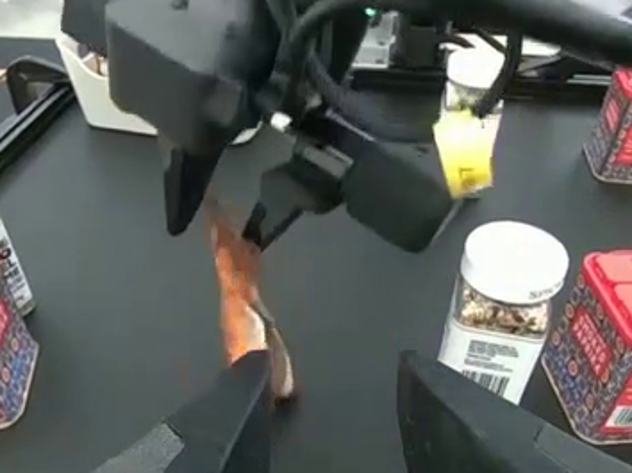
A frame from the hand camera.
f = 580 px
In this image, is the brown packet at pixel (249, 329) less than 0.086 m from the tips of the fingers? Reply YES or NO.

NO

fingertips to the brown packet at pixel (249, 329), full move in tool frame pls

left by 0.025 m / down by 0.060 m / forward by 0.158 m

